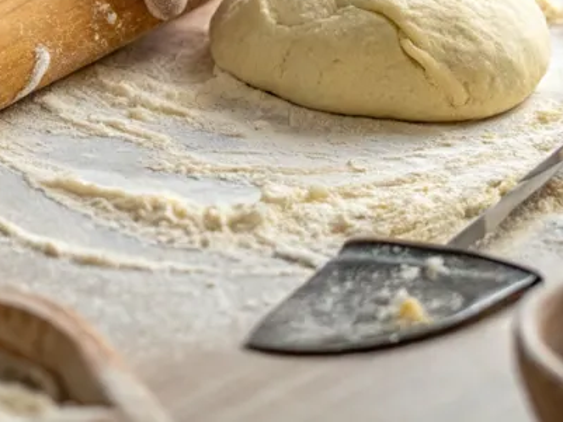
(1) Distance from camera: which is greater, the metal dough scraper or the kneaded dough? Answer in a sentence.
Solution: It would be the kneaded dough.
